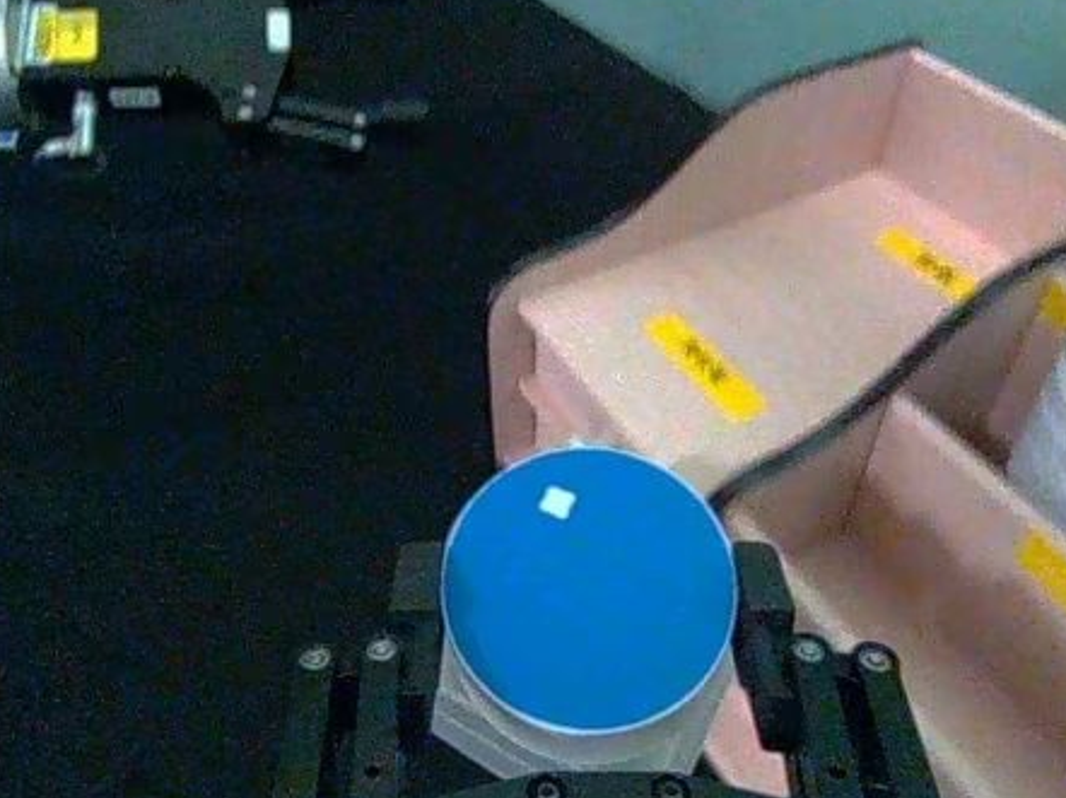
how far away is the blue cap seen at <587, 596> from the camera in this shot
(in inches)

Seen from the camera, the blue cap seen at <587, 596> lies at a depth of 5.9 inches.

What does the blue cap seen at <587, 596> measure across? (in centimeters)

To fit around the blue cap seen at <587, 596>, the fingers should spread 4.6 centimeters.

